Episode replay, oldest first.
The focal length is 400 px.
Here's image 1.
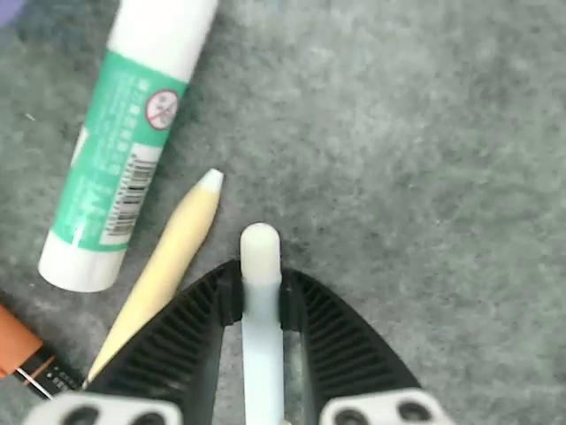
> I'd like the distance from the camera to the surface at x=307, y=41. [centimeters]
10.3 cm
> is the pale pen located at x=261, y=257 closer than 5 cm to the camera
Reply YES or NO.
NO
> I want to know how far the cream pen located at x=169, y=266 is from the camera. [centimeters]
10.8 cm
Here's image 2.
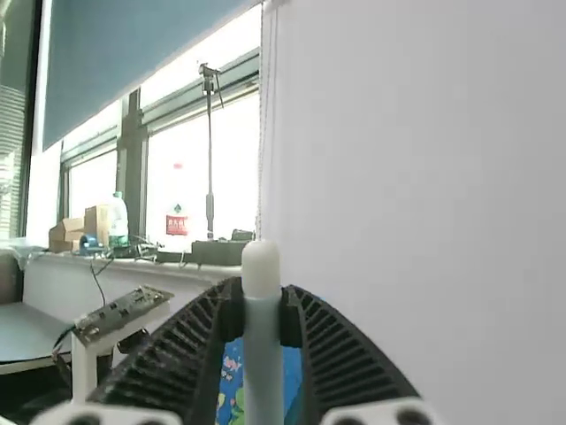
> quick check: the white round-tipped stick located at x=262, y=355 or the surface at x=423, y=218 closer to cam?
the white round-tipped stick located at x=262, y=355
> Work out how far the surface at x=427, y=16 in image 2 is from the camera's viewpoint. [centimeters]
56.2 cm
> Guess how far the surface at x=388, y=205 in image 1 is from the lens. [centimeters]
11.2 cm
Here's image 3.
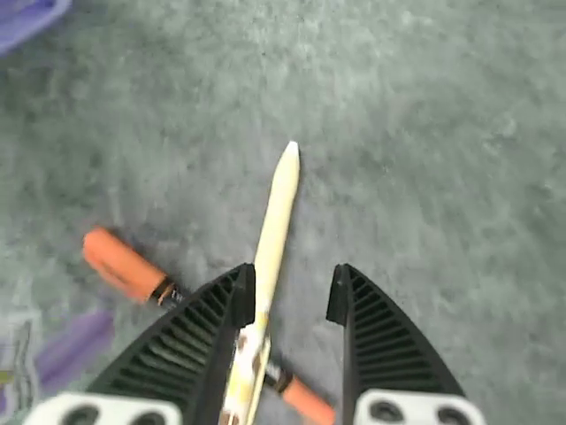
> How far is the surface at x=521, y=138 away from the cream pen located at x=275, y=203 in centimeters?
10.3 cm
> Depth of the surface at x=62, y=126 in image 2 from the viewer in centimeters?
179.7 cm
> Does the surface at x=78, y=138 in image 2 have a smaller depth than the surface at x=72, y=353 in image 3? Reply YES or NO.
NO
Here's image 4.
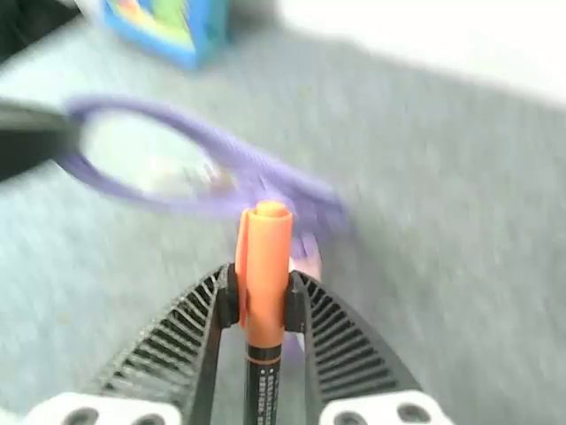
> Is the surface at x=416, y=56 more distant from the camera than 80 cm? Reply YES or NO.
NO
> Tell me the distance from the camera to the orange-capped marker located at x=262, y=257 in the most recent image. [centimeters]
11.8 cm
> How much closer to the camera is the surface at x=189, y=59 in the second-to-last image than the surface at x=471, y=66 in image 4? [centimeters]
25.0 cm
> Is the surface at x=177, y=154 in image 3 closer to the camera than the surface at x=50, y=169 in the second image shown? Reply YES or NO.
YES
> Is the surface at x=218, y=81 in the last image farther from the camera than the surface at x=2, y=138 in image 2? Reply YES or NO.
NO
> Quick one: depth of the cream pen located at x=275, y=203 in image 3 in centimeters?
17.1 cm
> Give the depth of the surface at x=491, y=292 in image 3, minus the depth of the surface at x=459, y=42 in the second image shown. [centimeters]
-35.6 cm
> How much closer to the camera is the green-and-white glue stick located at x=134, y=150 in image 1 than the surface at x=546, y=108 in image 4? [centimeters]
30.5 cm
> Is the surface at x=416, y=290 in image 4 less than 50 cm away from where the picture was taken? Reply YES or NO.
YES
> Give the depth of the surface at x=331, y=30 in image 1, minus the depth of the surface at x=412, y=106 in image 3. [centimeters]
-6.3 cm
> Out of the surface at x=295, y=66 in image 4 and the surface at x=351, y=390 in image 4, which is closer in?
the surface at x=351, y=390 in image 4
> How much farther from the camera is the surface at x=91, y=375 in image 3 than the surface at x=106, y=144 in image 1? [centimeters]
10.2 cm
